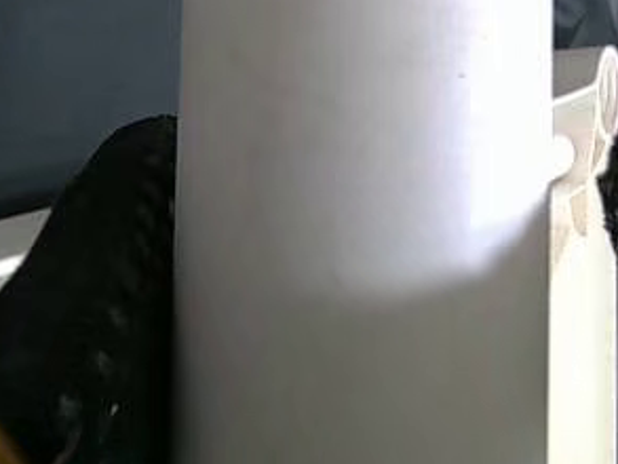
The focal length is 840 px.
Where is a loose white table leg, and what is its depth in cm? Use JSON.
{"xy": [368, 62], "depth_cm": 7.0}
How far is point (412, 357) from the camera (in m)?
0.069
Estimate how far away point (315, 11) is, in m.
0.071
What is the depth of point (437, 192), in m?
0.070
